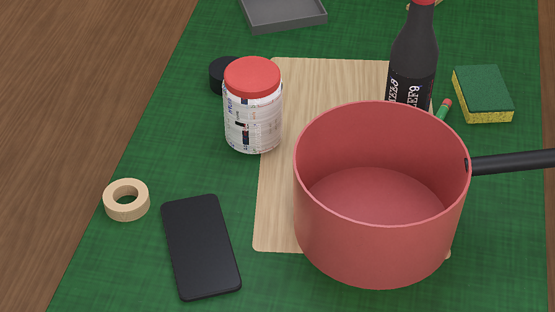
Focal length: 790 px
estimated depth of the sponge @ column 482, row 93 - 110.0 cm
the phone @ column 200, row 248 distance from viewpoint - 93.2 cm
measured depth of the point at column 134, row 169 - 103.4 cm
Distance (the jar @ column 253, row 104, the sponge @ column 482, row 93) - 33.9 cm
